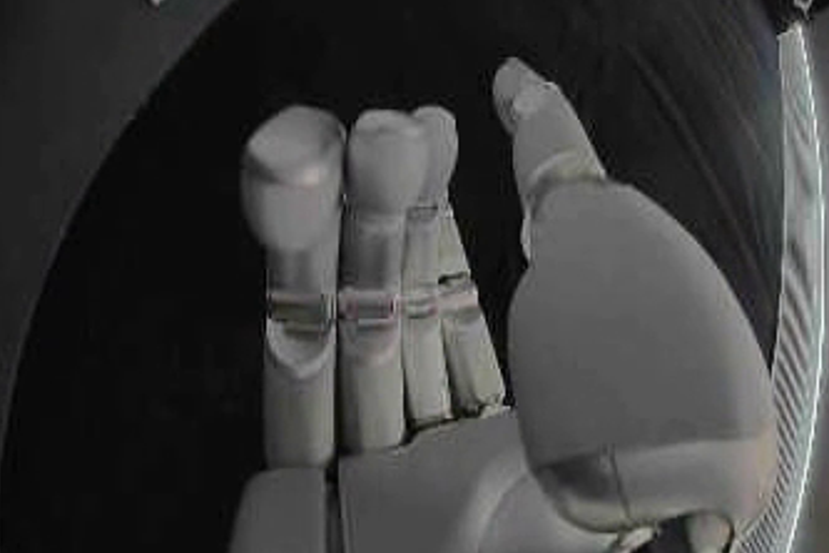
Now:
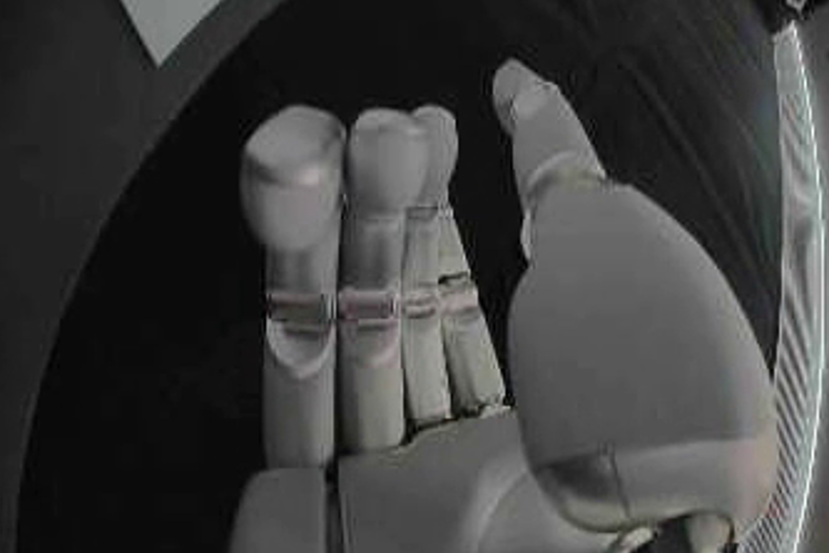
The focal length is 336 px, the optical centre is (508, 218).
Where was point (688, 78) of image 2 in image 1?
[693, 70]
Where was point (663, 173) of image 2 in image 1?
[666, 163]
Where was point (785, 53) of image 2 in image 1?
[790, 52]
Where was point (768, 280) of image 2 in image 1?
[767, 276]
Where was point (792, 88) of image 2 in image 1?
[797, 88]
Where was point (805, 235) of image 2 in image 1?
[806, 233]
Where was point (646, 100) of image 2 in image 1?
[650, 89]
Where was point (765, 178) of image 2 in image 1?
[766, 175]
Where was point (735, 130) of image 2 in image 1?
[738, 126]
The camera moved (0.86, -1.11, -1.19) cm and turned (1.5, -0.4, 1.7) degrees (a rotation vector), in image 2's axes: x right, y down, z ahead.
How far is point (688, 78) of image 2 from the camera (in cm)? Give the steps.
Same point in image 1: (693, 70)
Lens distortion: too large to triangulate
Depth ≈ 109.6 cm
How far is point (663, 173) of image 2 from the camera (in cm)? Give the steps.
Same point in image 1: (666, 163)
Lens distortion: too large to triangulate
Depth ≈ 90.9 cm
